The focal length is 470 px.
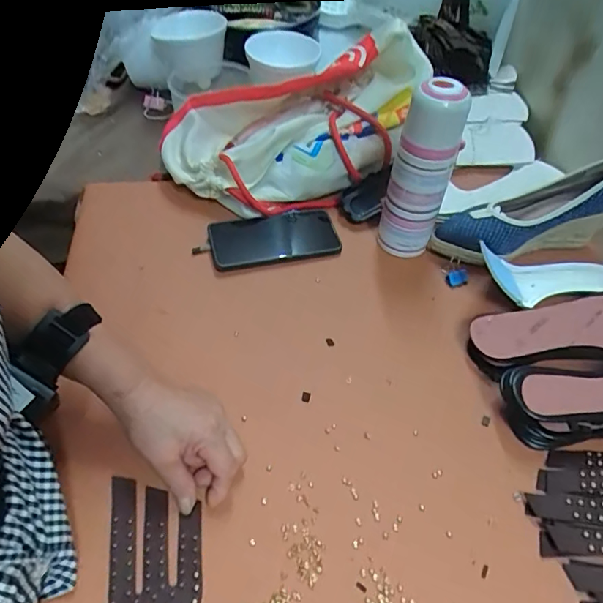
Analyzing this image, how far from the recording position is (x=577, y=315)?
1.649 feet

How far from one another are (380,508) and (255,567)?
0.114 meters

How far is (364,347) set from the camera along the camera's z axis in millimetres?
507

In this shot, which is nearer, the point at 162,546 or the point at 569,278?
the point at 162,546

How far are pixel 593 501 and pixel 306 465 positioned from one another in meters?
0.247

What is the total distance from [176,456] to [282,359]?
0.161 m

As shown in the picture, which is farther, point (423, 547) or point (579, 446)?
point (579, 446)

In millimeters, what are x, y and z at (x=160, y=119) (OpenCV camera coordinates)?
(-262, -338, 879)

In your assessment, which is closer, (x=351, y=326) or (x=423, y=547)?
(x=423, y=547)

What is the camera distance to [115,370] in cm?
38.5

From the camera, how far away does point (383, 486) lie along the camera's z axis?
0.418 metres

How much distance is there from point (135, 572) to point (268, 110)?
58.2 centimetres

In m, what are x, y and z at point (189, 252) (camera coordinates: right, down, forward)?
(-0.139, -0.062, 0.591)

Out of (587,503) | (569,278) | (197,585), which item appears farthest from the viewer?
(569,278)

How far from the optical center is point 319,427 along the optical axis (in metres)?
0.453

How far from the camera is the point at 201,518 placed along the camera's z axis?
393 millimetres

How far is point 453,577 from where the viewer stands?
374 millimetres

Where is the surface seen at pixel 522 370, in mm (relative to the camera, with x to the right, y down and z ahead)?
(210, 66, 450)

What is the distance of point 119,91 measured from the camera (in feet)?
3.098

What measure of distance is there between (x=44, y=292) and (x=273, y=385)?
8.81 inches

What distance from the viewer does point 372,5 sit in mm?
965

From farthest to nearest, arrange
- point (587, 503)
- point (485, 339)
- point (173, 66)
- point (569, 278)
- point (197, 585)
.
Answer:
1. point (173, 66)
2. point (569, 278)
3. point (485, 339)
4. point (587, 503)
5. point (197, 585)

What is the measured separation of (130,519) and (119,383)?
0.112 metres
